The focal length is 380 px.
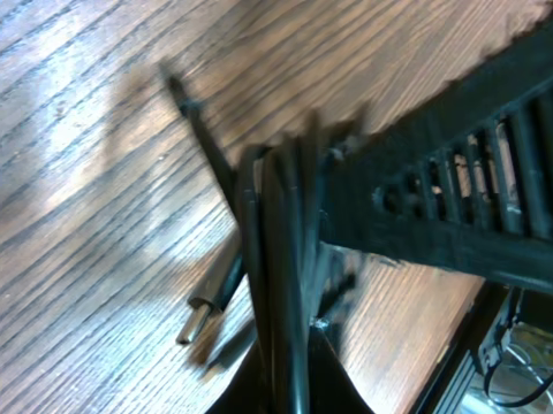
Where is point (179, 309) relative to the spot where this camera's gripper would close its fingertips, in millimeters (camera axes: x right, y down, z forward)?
(-48, 13, 77)

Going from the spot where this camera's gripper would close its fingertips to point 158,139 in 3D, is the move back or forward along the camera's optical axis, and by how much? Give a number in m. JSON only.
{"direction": "forward", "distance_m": 0.054}

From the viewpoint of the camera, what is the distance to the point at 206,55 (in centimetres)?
15.3

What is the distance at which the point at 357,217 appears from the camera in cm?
8.3

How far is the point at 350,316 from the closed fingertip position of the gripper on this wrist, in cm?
17.6

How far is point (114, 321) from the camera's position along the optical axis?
0.508ft

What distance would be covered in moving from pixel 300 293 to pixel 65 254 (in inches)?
3.93

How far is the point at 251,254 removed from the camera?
0.265 feet

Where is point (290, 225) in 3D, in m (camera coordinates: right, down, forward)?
(0.003, 0.004, 0.080)

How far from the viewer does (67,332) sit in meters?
0.144

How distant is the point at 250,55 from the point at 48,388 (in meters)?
0.156

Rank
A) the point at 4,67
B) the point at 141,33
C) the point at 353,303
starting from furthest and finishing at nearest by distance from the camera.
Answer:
the point at 353,303 > the point at 141,33 > the point at 4,67

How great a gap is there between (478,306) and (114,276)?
383 millimetres

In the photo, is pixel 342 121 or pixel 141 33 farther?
pixel 342 121

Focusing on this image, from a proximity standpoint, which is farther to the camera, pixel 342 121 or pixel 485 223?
pixel 342 121

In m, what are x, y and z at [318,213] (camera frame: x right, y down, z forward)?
(0.010, 0.001, 0.086)

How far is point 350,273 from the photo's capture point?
248 mm

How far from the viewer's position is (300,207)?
0.273 feet

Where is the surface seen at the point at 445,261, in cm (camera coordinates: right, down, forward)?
(3.4, 1.1, 7.4)

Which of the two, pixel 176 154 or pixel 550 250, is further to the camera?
pixel 176 154

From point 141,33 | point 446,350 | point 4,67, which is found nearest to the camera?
point 4,67

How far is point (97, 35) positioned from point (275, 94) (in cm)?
7.8

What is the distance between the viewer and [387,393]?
0.321m

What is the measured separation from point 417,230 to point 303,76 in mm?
132

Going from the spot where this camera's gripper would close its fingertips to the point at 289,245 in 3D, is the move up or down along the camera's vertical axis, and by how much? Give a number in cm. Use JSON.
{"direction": "up", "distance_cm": 2.6}

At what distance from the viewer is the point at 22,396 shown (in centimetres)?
14.0

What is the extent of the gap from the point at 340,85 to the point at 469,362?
1.096 feet
